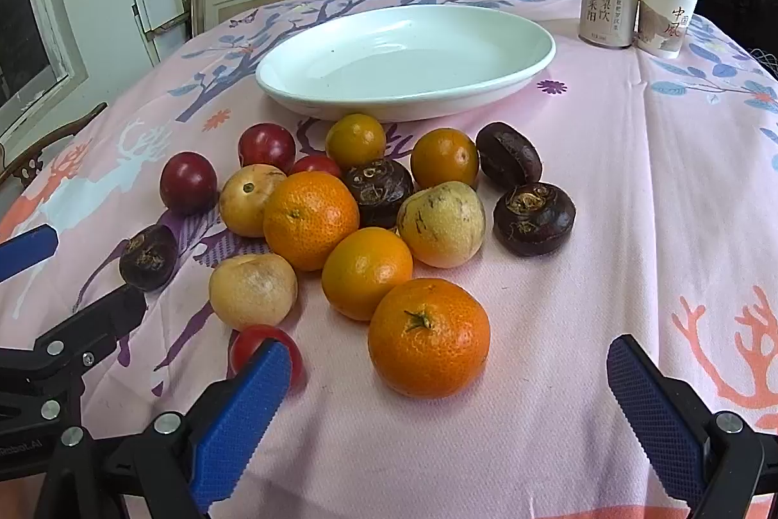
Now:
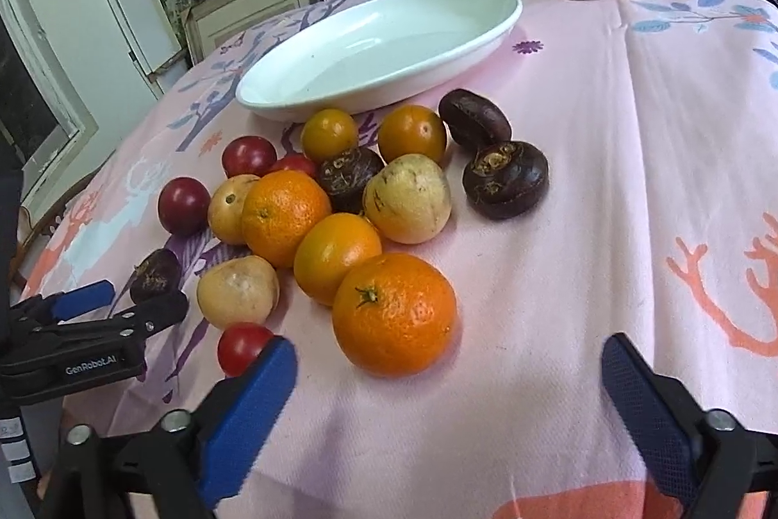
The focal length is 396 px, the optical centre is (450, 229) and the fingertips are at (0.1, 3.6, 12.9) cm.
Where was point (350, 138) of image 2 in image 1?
[379, 148]
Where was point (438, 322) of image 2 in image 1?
[479, 352]
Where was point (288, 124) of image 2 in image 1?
[305, 117]
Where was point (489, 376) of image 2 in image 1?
[512, 406]
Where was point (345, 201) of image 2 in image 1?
[373, 212]
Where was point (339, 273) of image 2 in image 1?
[376, 290]
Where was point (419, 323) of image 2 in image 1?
[464, 352]
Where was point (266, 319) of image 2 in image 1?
[281, 321]
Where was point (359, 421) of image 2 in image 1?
[379, 438]
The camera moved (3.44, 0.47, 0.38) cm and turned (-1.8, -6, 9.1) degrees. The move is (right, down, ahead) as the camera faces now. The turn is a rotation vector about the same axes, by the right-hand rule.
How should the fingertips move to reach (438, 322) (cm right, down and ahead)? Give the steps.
Same point in image 1: (479, 352)
Lens distortion: small
With the camera's turn undone = (479, 352) rotated by (1.8, 6, -9.1) degrees = (539, 331)
Parallax in x = 539 − 438 = 101 px
Pixels from centre = 539 − 450 = 89 px
Depth = (focal length × move right − pixels from centre × move ahead) / parallax = (396 × 3.44 − 89 × 0.38) / 101 = (1362.24 − 33.82) / 101 = 1328.42 / 101 = 13.2 cm
Right of the camera = (x − centre x) × depth / focal length = (438 − 450) × 13.2 / 396 = -0.4 cm
Down from the camera = (y − centre y) × depth / focal length = (322 − 229) × 13.2 / 396 = 3.1 cm
Offset = (right, down, depth) − fingertips = (-0.4, 3.1, 13.2) − (0.1, 3.6, 12.9) = (-0.5, -0.5, 0.3) cm
Between the fingers? yes
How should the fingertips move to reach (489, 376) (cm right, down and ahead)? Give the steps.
Same point in image 1: (512, 406)
Lens distortion: small
With the camera's turn undone = (512, 406) rotated by (1.8, 6, -9.1) degrees = (581, 380)
Parallax in x = 581 − 489 = 92 px
Pixels from centre = 581 − 450 = 131 px
Depth = (focal length × move right − pixels from centre × move ahead) / parallax = (396 × 3.44 − 131 × 0.38) / 92 = (1362.24 − 49.78) / 92 = 1312.46 / 92 = 14.3 cm
Right of the camera ≈ 1.5 cm
Down from the camera ≈ 5.6 cm
Offset = (right, down, depth) − fingertips = (1.5, 5.6, 14.3) − (0.1, 3.6, 12.9) = (1.4, 2.0, 1.4) cm
Between the fingers? no
